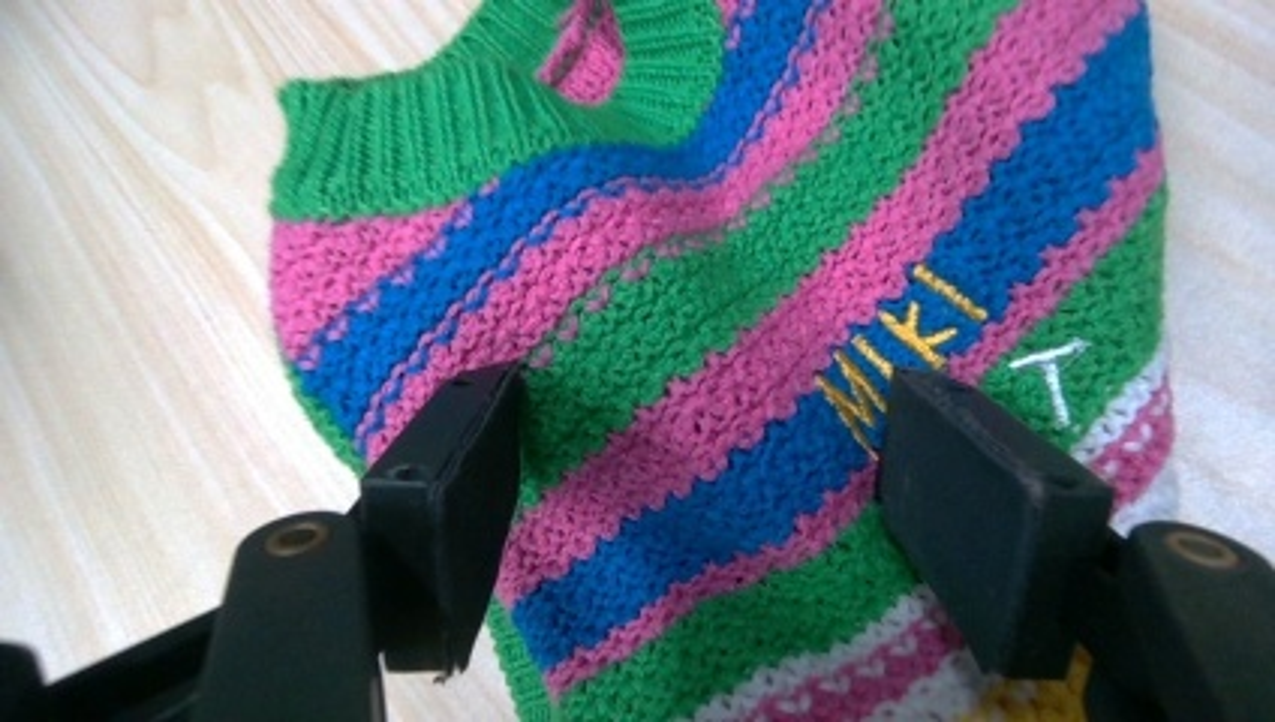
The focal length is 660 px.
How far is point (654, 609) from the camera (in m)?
0.090
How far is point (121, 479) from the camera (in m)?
0.175
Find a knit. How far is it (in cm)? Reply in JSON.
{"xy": [729, 203], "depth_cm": 10.9}
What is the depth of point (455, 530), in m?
0.068
